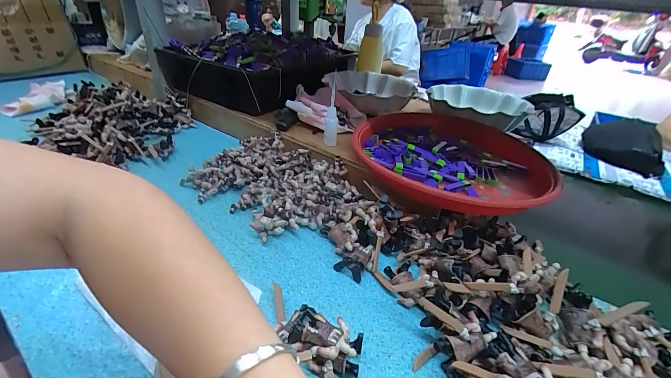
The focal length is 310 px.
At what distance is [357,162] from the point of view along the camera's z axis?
52.0 centimetres

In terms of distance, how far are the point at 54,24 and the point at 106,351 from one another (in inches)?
39.95

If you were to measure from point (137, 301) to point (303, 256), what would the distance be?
228 millimetres

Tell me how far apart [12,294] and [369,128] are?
0.534m

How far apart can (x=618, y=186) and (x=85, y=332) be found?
92.4cm

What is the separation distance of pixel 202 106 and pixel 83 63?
0.543 m

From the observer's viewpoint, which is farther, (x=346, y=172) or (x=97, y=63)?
(x=97, y=63)

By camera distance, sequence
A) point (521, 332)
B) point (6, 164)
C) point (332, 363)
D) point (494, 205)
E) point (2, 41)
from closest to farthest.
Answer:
point (6, 164)
point (332, 363)
point (521, 332)
point (494, 205)
point (2, 41)

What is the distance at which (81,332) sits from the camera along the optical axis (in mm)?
302

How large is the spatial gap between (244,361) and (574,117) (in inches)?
40.03

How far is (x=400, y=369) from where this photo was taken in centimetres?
29.3

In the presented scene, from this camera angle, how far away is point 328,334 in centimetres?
28.2

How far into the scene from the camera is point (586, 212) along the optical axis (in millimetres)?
740

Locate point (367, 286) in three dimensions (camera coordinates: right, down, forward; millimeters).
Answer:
(39, 118, 373)

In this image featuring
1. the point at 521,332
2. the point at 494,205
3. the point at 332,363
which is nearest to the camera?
the point at 332,363

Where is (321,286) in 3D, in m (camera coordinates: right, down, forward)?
(-0.017, 0.117, 0.371)

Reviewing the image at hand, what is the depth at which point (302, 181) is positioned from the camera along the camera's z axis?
48.0 centimetres

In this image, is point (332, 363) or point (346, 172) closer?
point (332, 363)

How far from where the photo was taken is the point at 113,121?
56.5cm

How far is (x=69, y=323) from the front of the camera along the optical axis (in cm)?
30.7

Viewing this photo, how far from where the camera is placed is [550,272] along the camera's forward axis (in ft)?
1.137

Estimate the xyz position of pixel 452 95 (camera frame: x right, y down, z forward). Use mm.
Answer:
(312, -249, 825)
